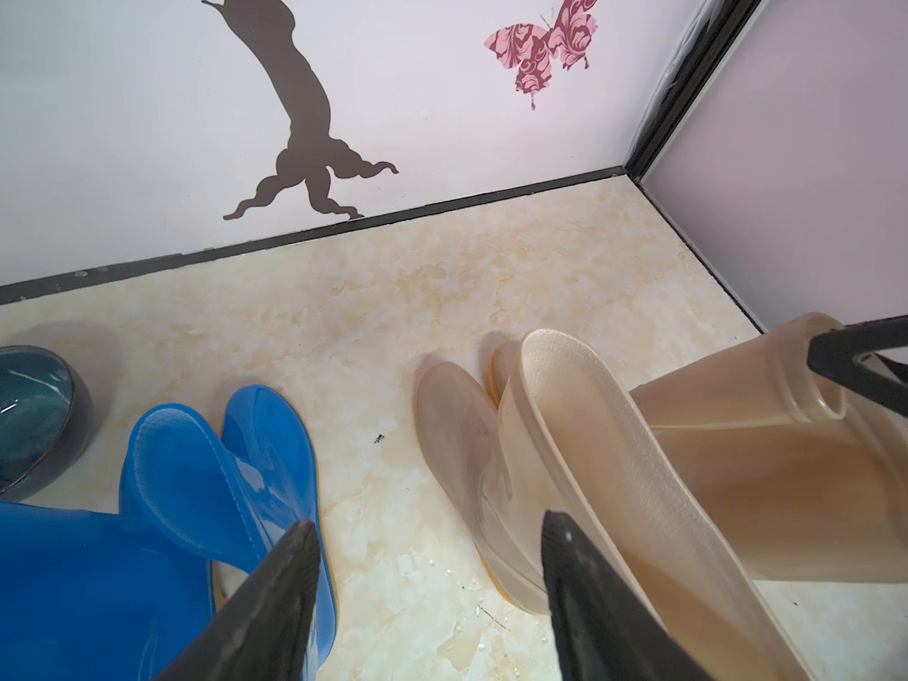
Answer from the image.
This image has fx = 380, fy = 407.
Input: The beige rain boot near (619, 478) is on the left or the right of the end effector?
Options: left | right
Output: right
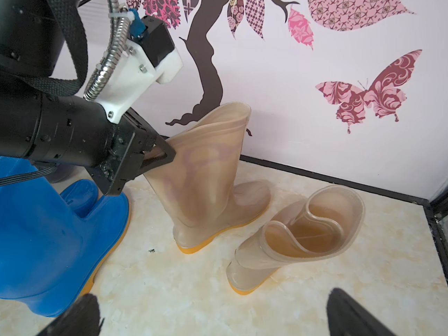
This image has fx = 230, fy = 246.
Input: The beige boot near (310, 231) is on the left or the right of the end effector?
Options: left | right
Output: right
